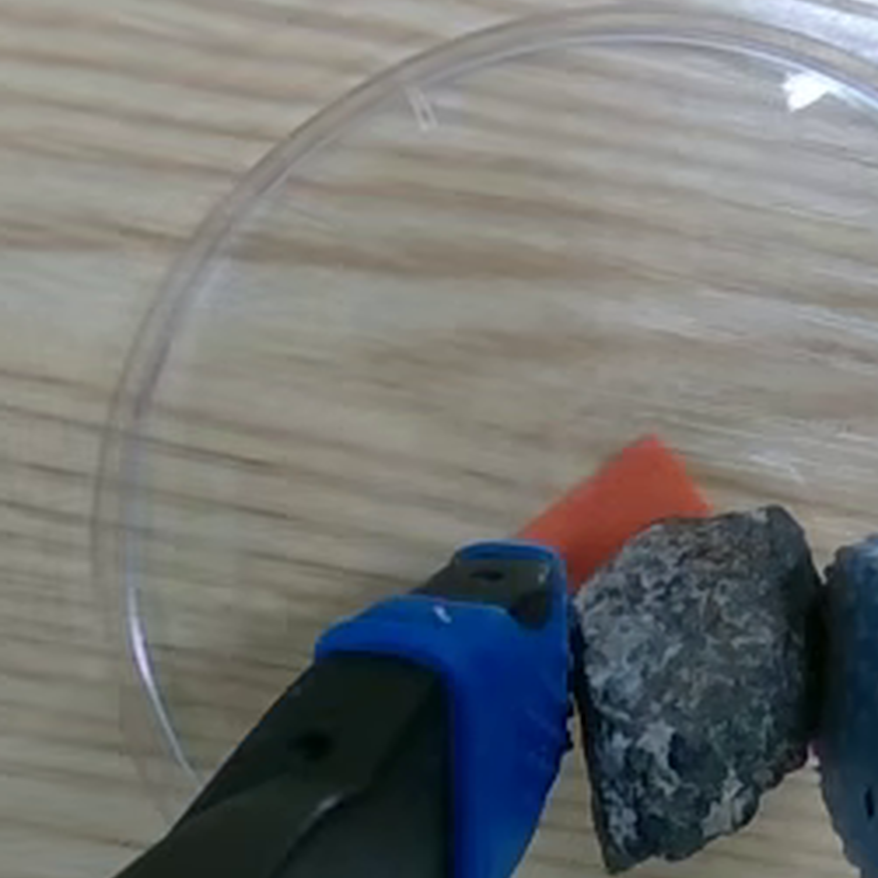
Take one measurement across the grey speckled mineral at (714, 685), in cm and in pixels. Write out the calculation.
Physical size ≈ 2.5 cm
Opposite edges: (579, 704), (815, 672)
Size in the image = sqrt((815 - 579)^2 + (704 - 672)^2) = 238 px
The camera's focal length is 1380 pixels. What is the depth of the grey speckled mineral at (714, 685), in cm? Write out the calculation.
Distance from the camera = focal length * physical size / size in the image = 1380 * 2.5 / 238 = 14.5 cm
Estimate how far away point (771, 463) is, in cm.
13.0
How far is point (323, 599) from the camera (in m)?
0.13
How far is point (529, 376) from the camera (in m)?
0.12
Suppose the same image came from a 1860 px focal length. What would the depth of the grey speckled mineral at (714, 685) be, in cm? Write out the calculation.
Distance from the camera = focal length * physical size / size in the image = 1860 * 2.5 / 238 = 19.5 cm
